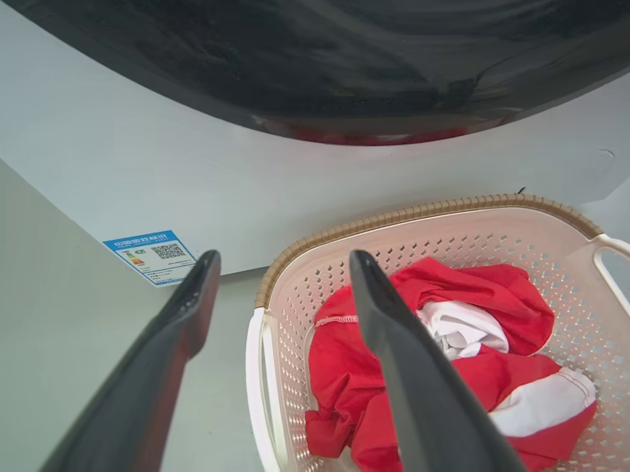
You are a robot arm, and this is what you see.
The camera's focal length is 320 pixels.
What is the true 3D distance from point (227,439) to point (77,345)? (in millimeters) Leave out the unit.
239
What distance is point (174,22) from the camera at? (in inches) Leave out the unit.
5.9
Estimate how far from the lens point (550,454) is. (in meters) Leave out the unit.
0.260
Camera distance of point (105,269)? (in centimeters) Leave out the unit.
44.3
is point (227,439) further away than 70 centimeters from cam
No
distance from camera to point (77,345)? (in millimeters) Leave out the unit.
384
